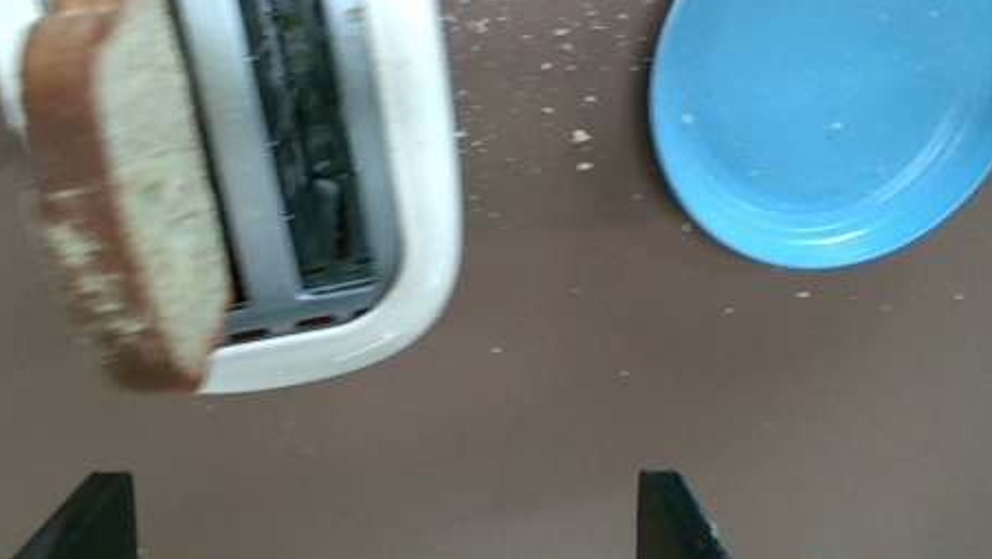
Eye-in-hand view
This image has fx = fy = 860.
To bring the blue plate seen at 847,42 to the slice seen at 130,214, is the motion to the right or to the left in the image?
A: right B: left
B
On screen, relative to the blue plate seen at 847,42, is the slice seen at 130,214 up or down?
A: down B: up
A
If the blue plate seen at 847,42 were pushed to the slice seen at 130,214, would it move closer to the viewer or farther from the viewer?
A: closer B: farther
A
